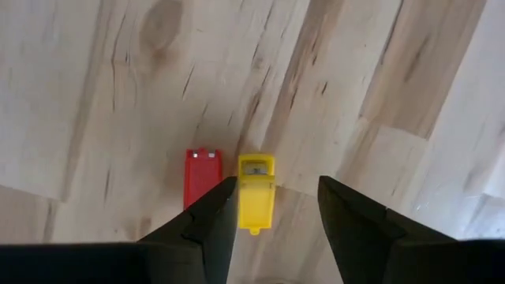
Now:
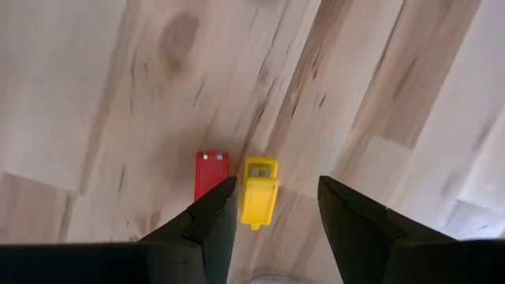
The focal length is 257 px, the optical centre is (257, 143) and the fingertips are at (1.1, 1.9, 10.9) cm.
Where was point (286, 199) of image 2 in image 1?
[288, 199]
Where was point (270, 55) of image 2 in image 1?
[264, 39]
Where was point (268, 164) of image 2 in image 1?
[264, 161]
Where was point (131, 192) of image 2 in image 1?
[117, 197]
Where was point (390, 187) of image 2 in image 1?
[405, 181]
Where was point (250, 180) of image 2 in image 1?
[245, 179]
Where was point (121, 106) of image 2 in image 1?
[102, 103]
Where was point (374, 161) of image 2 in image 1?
[385, 153]
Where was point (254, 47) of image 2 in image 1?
[246, 31]
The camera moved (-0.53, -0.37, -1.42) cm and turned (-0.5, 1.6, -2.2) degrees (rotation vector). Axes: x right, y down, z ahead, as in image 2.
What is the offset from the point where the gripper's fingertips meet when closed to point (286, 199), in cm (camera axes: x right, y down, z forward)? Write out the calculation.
Same point in image 1: (288, 199)
Lens distortion: small
Corrected for the turn = (288, 199) rotated by (0.5, -1.6, 2.2) degrees = (279, 198)
Shift in x = 279 − 286 = -7 px, too small to triangulate
Depth by eye ≈ 15.0 cm
Right of the camera = (x − centre x) × depth ÷ focal length = (286 − 257) × 15.0 ÷ 257 = 1.7 cm
Down from the camera = (y − centre y) × depth ÷ focal length = (199 − 143) × 15.0 ÷ 257 = 3.3 cm
Offset = (right, down, depth) − fingertips = (1.7, 3.3, 15.0) − (1.1, 1.9, 10.9) = (0.6, 1.4, 4.1) cm
Would closing now pinch that exact spot? no
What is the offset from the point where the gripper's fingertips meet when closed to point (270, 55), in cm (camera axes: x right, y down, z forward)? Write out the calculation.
Same point in image 1: (264, 39)
Lens distortion: small
Corrected for the turn = (264, 39) rotated by (0.5, -1.6, 2.2) degrees = (261, 37)
Shift in y = 37 − 55 = -18 px
Pixels from centre = 37 − 143 = -106 px
Depth = (focal length × move down − pixels from centre × move ahead) ÷ shift = (257 × (-0.37) − (-106) × (-1.42)) ÷ (-18) = (-95.09 − 150.52) ÷ (-18) = -245.61 ÷ (-18) = 13.6 cm
Right of the camera = (x − centre x) × depth ÷ focal length = (270 − 257) × 13.6 ÷ 257 = 0.7 cm
Down from the camera = (y − centre y) × depth ÷ focal length = (55 − 143) × 13.6 ÷ 257 = -4.7 cm
Offset = (right, down, depth) − fingertips = (0.7, -4.7, 13.6) − (1.1, 1.9, 10.9) = (-0.4, -6.6, 2.7) cm
Would closing now pinch that exact spot? no
